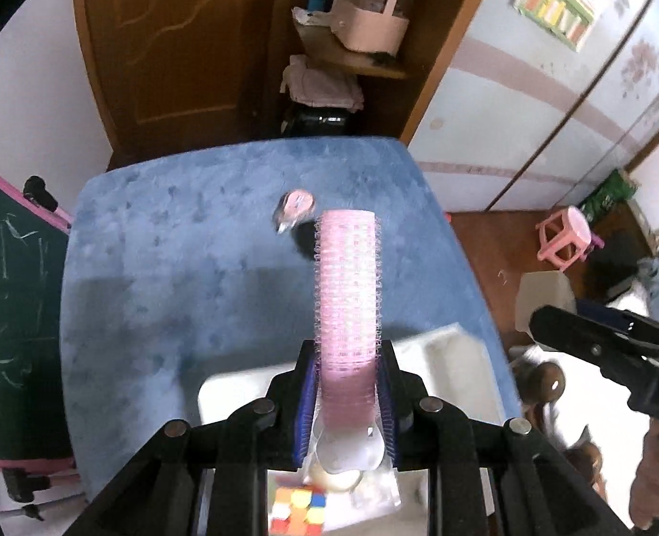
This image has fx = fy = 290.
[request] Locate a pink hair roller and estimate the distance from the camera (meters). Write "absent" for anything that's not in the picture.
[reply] (348,289), 0.099 metres
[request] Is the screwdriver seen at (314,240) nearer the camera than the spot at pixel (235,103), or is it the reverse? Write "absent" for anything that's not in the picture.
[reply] absent
